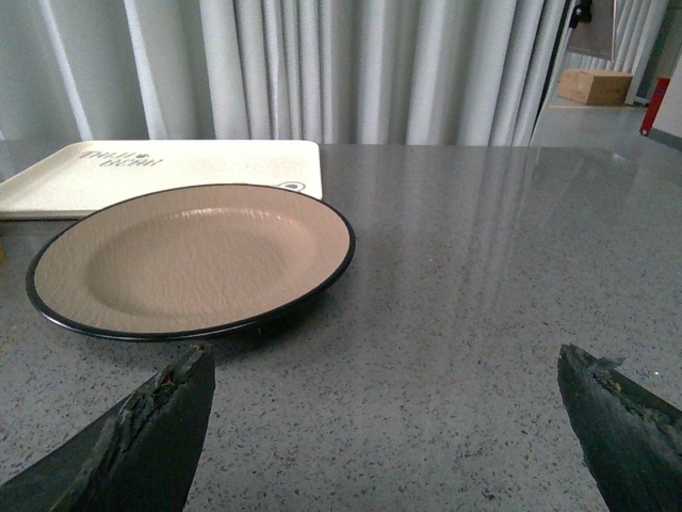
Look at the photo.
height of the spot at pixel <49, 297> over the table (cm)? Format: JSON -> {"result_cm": 4.8}
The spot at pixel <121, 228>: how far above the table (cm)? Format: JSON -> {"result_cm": 4.3}
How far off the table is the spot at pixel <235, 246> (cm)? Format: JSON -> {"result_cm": 2.2}
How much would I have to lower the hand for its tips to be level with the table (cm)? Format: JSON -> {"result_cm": 12.3}
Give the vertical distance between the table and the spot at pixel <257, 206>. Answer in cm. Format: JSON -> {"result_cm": 4.2}
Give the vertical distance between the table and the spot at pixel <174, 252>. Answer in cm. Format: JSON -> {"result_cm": 2.4}
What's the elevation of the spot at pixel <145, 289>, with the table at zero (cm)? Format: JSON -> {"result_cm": 2.0}
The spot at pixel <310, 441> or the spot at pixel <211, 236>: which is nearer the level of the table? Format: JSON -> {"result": "spot at pixel <310, 441>"}
